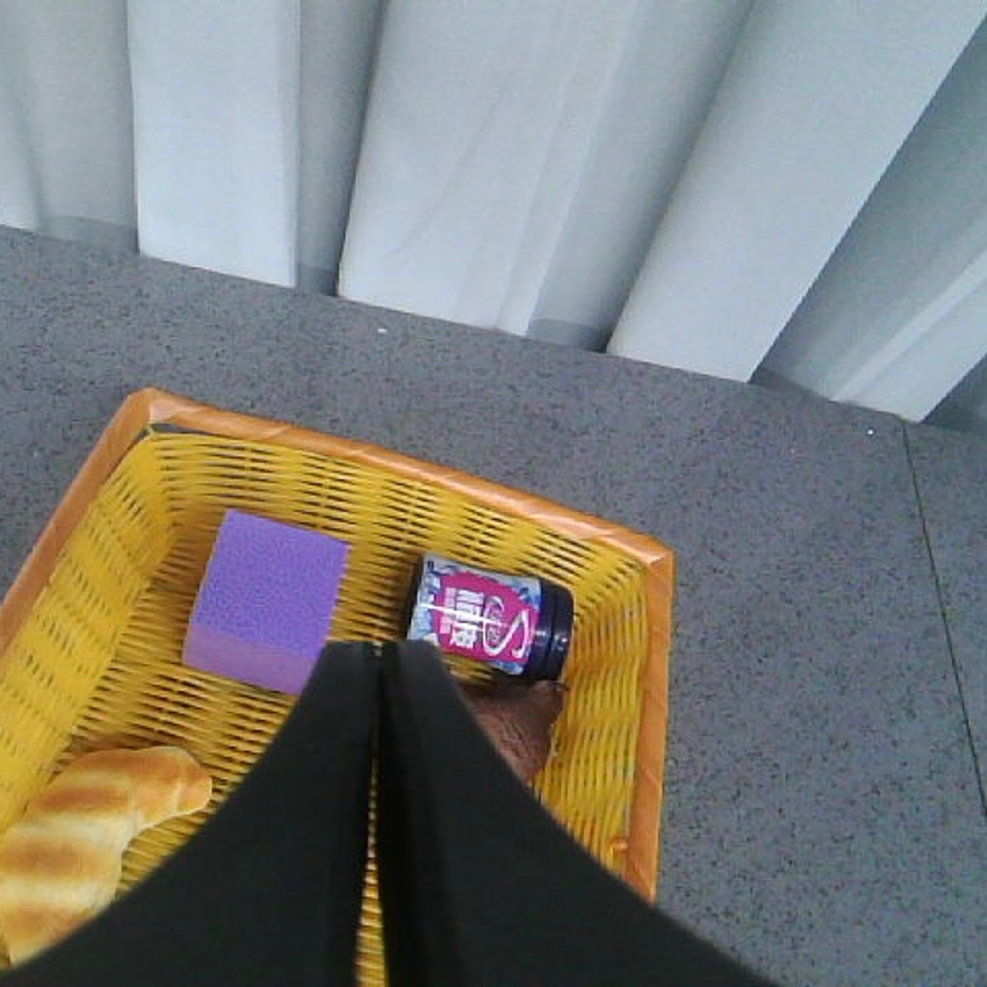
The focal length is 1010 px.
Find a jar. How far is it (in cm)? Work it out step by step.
Position in the image: (504, 622)
Edge pixels: (410, 600), (571, 636)
Apparent size = sqrt((571 - 410)^2 + (636 - 600)^2) = 165 px
True size ≈ 8.0 cm
Distance from the camera = focal length * true size / apparent size = 1010 * 8.0 / 165 = 49.0 cm
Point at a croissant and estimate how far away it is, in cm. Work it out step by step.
Position in the image: (58, 862)
Edge pixels: (37, 795), (118, 874)
Apparent size = sqrt((118 - 37)^2 + (874 - 795)^2) = 113 px
True size ≈ 4.6 cm
Distance from the camera = focal length * true size / apparent size = 1010 * 4.6 / 113 = 41.1 cm
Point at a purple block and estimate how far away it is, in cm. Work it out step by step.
Position in the image: (268, 595)
Edge pixels: (245, 679), (287, 525)
Apparent size = sqrt((287 - 245)^2 + (679 - 525)^2) = 160 px
True size ≈ 7.3 cm
Distance from the camera = focal length * true size / apparent size = 1010 * 7.3 / 160 = 46.1 cm
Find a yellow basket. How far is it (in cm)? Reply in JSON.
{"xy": [70, 673], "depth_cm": 45.5}
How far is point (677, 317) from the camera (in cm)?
63.0
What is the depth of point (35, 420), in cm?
56.0
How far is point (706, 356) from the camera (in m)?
0.655
